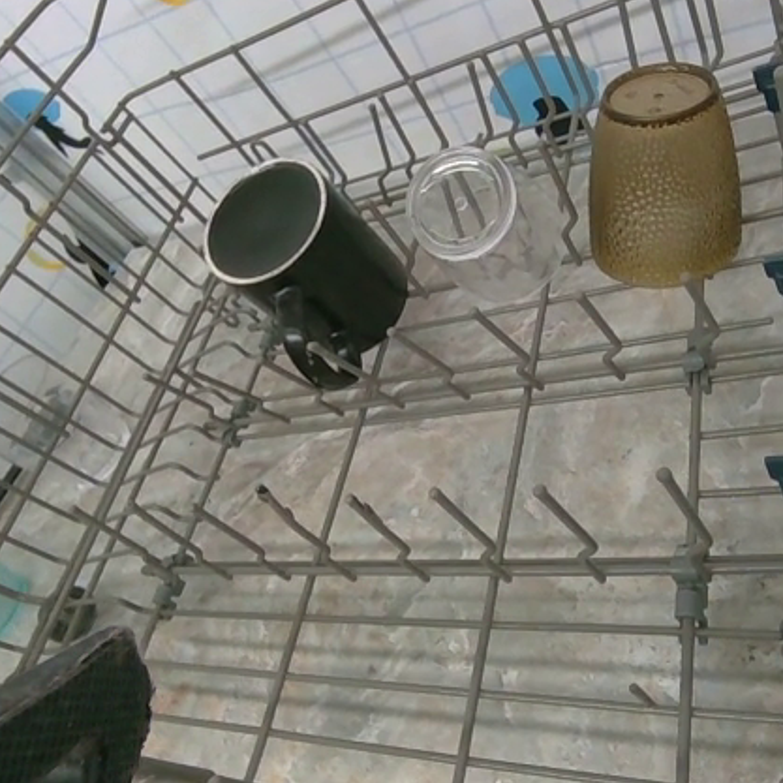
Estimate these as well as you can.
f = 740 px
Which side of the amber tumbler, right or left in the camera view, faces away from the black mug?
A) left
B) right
B
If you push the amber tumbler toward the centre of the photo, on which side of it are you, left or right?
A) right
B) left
A
